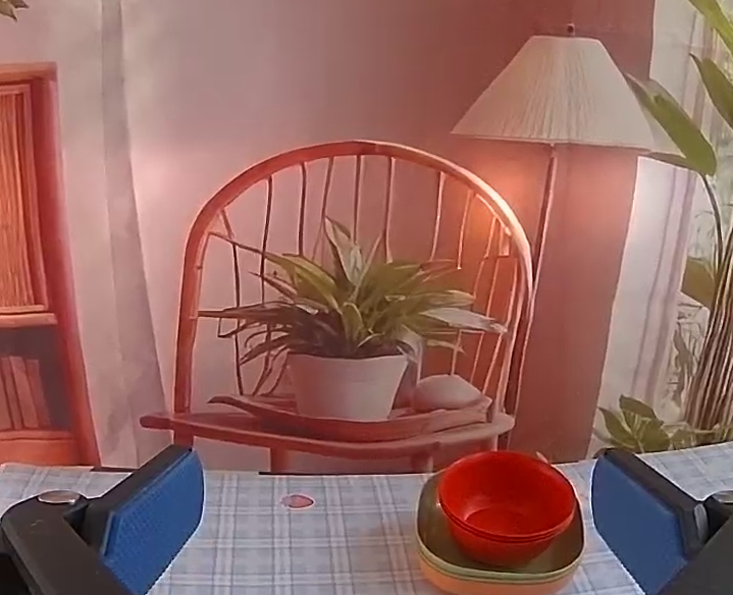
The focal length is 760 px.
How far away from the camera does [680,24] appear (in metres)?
0.78

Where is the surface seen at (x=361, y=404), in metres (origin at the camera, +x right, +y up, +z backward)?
(-0.007, -0.130, -0.921)

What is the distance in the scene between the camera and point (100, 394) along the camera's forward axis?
2.932 ft

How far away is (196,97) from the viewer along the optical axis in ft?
2.53

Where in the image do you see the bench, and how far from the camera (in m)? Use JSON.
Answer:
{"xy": [308, 568], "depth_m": 0.638}

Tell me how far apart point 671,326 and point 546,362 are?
0.17 m

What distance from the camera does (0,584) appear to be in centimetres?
8.8

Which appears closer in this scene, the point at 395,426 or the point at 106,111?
the point at 106,111

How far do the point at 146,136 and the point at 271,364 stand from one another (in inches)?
11.93

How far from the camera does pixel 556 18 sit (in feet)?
2.52

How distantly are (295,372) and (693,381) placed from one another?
53.6 centimetres

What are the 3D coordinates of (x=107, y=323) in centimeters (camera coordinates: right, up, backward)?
(-30.3, -3.1, -85.8)

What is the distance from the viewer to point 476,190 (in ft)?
2.74

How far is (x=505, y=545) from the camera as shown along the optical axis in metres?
0.58

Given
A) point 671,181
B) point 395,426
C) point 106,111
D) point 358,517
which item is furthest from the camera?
point 395,426

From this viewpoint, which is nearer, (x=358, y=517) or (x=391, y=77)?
(x=358, y=517)

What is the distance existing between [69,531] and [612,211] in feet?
2.79

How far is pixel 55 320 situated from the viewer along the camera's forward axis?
847 millimetres
